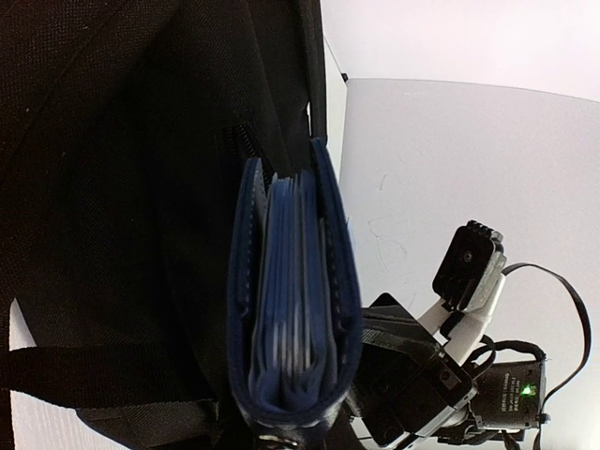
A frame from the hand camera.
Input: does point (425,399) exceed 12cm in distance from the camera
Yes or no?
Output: yes
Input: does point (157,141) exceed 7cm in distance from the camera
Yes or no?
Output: yes
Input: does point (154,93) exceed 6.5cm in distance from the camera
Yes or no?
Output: yes
